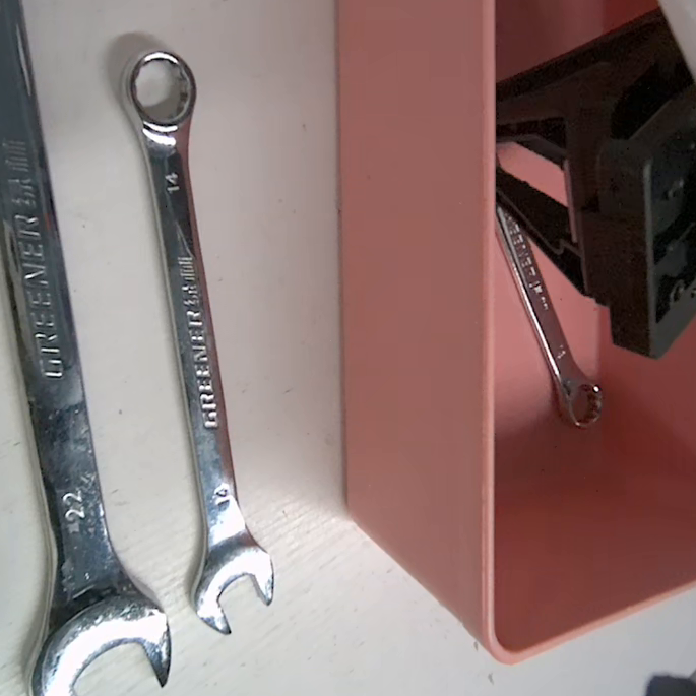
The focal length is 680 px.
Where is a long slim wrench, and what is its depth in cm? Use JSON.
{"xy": [235, 557], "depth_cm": 23.0}
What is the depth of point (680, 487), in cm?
26.9
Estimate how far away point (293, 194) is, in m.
0.236
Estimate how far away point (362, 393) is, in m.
0.236
